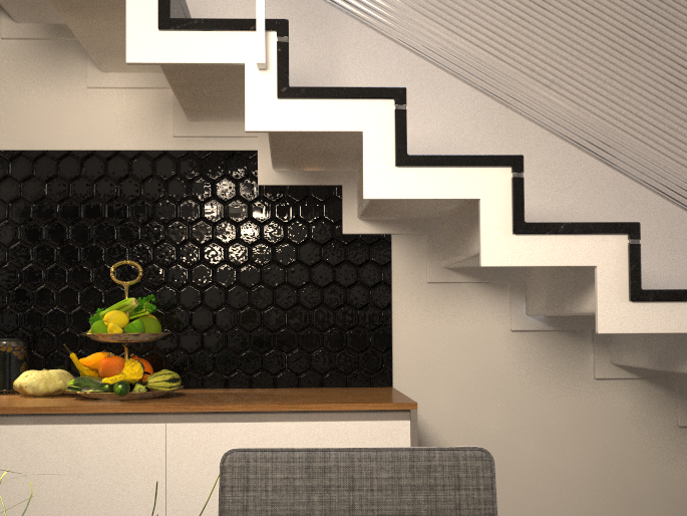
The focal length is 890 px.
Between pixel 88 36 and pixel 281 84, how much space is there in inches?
32.0

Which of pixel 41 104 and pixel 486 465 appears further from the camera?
pixel 41 104

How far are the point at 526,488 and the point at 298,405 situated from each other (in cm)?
107

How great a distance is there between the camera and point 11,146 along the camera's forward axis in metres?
3.07

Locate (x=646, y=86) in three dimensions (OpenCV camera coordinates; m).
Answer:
(0.75, -0.42, 2.23)

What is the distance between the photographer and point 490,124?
10.4ft

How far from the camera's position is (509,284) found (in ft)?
10.3

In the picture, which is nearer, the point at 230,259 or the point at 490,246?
the point at 490,246

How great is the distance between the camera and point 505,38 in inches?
87.4

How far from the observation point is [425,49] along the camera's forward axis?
7.24ft

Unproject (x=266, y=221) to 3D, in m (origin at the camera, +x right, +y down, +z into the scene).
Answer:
(-0.27, -0.13, 3.09)

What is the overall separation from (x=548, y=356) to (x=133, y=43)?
5.82 feet

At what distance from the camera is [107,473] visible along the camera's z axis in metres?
2.41

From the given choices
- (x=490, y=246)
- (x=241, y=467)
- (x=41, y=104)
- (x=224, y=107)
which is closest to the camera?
(x=241, y=467)

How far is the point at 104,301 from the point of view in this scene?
303cm

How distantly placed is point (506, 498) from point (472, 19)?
5.53 feet

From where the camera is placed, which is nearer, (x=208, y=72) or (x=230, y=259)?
(x=208, y=72)

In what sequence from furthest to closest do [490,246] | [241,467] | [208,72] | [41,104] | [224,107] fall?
[41,104] → [224,107] → [208,72] → [490,246] → [241,467]

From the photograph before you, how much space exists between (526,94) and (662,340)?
95 centimetres

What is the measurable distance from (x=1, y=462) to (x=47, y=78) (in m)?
1.37

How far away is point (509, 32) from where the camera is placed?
87.5 inches

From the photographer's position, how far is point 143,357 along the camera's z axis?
303cm

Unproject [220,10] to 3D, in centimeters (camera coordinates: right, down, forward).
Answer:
(-43, -87, 315)
